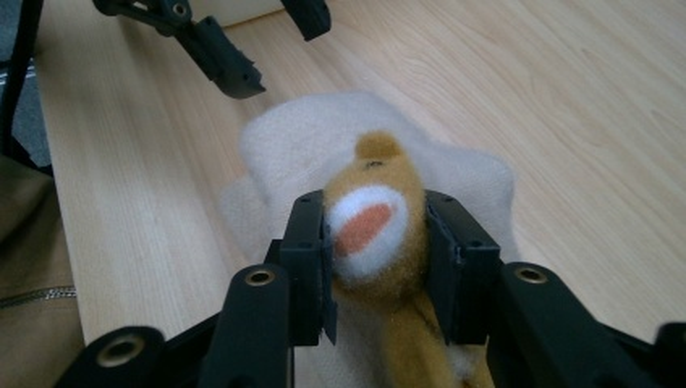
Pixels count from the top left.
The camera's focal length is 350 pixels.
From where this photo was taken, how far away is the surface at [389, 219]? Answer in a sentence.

Relative to the camera, the surface at [389, 219] sits at a depth of 7.7 cm.

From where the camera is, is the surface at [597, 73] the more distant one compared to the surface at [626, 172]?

yes

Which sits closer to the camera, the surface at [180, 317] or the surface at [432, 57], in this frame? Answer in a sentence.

Depth-wise, of the surface at [180, 317] and the surface at [432, 57], the nearer is the surface at [180, 317].

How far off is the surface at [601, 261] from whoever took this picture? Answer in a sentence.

In this image, the depth of the surface at [601, 261] is roughly 21.9 cm.

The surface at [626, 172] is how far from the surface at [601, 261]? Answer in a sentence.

As the crow flies, the surface at [601, 261] to the surface at [626, 172] is 7.6 cm.

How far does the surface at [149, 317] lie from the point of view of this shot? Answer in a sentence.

The surface at [149, 317] appears at a camera distance of 19.8 cm.

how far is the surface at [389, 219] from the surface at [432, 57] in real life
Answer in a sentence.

The distance from the surface at [432, 57] to the surface at [389, 219] is 25.7 cm.

